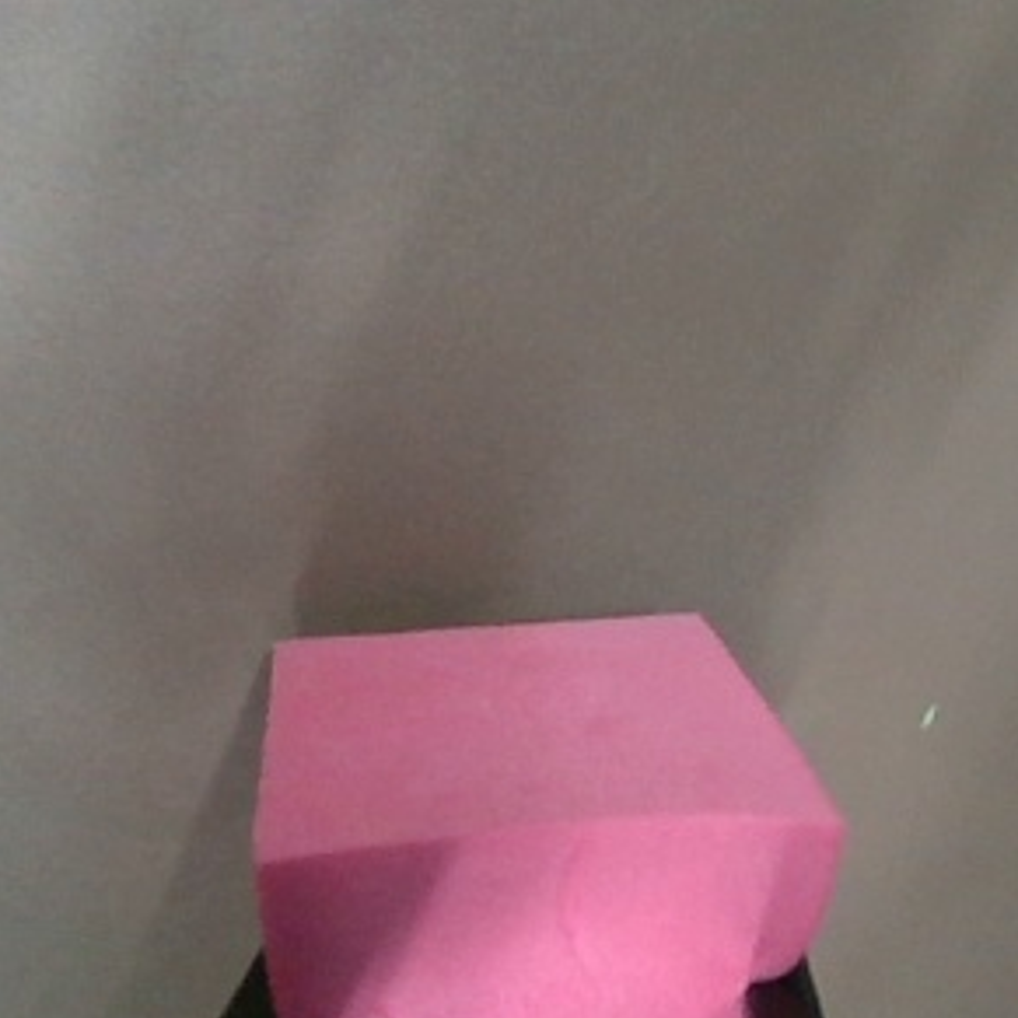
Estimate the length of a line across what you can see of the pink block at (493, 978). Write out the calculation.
Physical size ≈ 5.1 cm
Opposite edges: (274, 994), (800, 956)
Apparent size = √((800 - 274)² + (994 - 956)²) = 527 px
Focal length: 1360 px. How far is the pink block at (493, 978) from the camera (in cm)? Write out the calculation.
Distance from the camera = focal length × physical size / apparent size = 1360 × 5.1 / 527 = 13.2 cm
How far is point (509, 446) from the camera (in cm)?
19.5
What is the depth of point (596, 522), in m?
0.21
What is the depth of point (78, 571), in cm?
17.4
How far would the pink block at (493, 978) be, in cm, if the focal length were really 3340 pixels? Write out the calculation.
Distance from the camera = focal length × physical size / apparent size = 3340 × 5.1 / 527 = 32.3 cm
